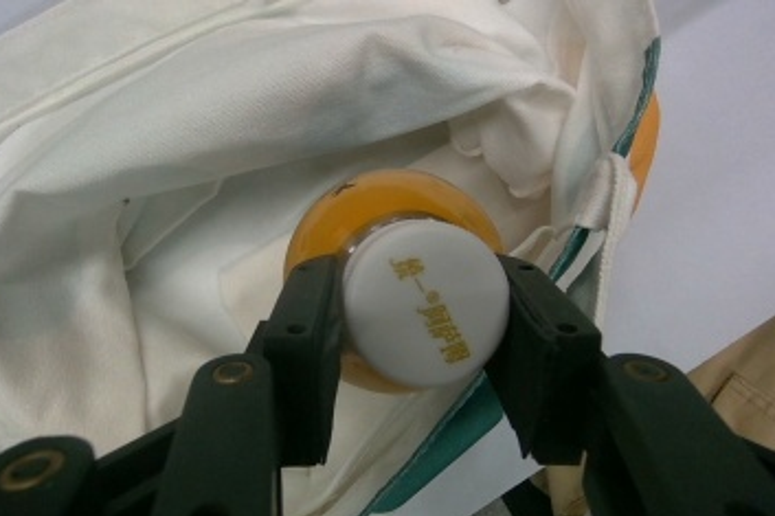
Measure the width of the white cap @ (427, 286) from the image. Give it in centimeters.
Roughly 3 cm
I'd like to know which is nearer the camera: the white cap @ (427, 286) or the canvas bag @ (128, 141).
The white cap
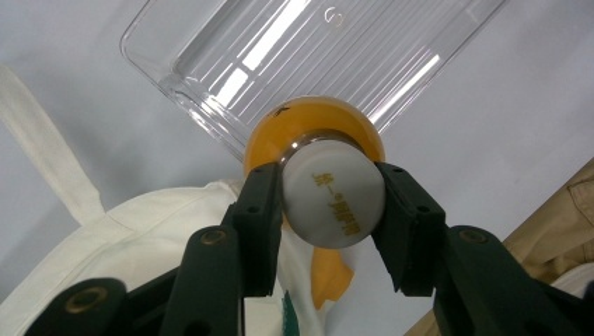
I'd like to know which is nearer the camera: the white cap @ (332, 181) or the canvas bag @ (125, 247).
The white cap
